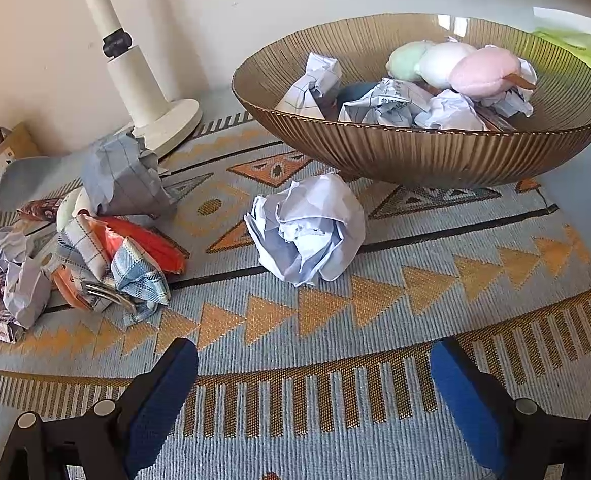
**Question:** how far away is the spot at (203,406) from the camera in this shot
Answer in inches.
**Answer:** 4.9 in

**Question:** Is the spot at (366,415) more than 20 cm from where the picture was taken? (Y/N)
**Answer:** N

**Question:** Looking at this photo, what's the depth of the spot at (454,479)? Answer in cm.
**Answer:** 8.0 cm

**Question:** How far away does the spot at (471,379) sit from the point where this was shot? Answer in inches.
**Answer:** 2.9 in

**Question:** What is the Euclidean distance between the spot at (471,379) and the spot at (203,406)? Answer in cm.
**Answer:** 11.3 cm

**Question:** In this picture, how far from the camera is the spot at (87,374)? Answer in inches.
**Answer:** 5.9 in

